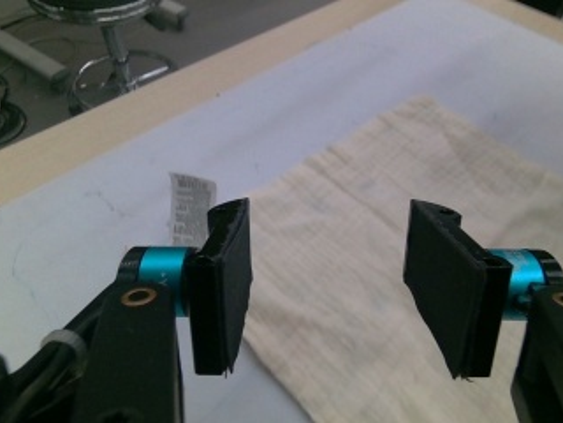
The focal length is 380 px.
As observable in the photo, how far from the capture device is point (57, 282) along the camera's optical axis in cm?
24.3

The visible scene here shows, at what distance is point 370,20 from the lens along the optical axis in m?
0.47

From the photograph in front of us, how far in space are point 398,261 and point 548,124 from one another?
24.6 centimetres

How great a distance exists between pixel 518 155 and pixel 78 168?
1.238ft

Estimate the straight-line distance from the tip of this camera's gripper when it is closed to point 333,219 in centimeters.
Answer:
17.5

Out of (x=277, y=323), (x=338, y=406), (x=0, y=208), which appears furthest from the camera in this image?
(x=0, y=208)

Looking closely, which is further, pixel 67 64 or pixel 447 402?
pixel 67 64

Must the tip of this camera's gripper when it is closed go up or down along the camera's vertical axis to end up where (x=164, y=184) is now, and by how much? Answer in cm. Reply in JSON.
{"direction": "up", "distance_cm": 2.8}

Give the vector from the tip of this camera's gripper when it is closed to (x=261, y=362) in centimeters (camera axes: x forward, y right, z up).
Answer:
(10.8, -2.4, -8.0)

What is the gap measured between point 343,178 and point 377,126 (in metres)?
0.08

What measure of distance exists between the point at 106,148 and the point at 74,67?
1.32 m

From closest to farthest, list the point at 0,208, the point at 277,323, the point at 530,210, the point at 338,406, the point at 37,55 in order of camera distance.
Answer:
the point at 338,406
the point at 277,323
the point at 0,208
the point at 530,210
the point at 37,55

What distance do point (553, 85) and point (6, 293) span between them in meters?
0.54

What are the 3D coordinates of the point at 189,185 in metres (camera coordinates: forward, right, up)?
(0.246, -0.059, 0.016)

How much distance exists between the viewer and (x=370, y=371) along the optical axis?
222 mm

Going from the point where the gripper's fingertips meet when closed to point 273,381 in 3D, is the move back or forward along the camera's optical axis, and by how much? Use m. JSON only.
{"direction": "forward", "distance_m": 0.102}

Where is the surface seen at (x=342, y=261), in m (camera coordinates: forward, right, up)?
(0.265, 0.042, -0.035)

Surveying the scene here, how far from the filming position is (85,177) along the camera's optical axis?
11.61 inches

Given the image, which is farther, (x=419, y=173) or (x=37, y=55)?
(x=37, y=55)

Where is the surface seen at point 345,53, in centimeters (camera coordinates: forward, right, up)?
(42.5, 7.2, 17.7)

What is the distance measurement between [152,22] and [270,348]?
1666mm

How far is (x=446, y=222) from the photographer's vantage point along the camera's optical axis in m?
0.09

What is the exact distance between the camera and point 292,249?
26.8 cm

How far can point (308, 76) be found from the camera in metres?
0.39

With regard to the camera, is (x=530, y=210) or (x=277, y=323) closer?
(x=277, y=323)

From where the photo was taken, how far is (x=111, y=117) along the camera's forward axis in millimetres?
354

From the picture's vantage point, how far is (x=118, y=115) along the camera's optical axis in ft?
1.17
